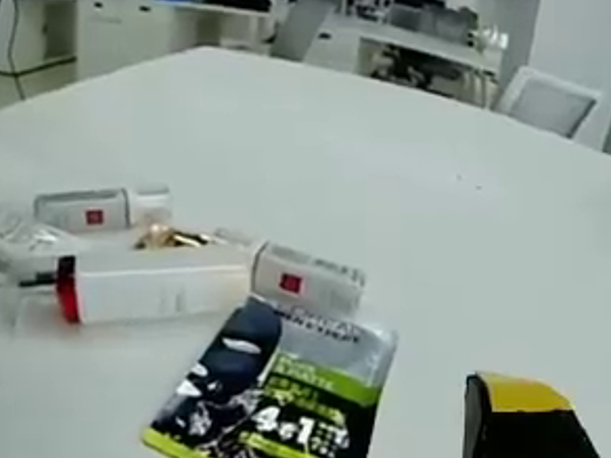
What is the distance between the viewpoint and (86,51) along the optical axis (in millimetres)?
2521

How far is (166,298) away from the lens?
0.278 metres

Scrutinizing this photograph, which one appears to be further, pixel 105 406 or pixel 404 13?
pixel 404 13

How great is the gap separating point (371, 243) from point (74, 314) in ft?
0.905

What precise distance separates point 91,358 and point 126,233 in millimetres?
146

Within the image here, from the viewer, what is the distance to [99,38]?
96.81 inches

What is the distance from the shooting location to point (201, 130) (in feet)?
1.993

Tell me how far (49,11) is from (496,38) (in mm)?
4697

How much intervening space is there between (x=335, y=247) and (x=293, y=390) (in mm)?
175

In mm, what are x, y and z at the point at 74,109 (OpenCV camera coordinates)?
(-353, -184, 599)

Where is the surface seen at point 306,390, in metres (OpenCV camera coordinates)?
(0.004, 0.098, 0.258)

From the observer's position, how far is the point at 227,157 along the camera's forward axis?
1.763ft

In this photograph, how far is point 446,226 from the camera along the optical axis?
0.486 meters

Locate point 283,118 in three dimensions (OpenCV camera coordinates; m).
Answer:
(-0.034, -0.183, 0.718)

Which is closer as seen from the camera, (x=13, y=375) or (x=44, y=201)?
(x=13, y=375)

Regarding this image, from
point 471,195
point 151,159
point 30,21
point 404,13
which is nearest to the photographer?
point 151,159

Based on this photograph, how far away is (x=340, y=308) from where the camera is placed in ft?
1.073

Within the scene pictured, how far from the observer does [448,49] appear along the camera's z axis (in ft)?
8.536

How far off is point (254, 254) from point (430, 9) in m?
3.743

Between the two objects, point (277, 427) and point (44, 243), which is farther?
point (44, 243)

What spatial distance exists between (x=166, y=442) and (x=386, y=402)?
0.136 m

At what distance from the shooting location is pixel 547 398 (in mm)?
90

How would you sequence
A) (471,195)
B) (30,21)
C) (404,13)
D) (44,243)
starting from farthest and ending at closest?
1. (404,13)
2. (30,21)
3. (471,195)
4. (44,243)
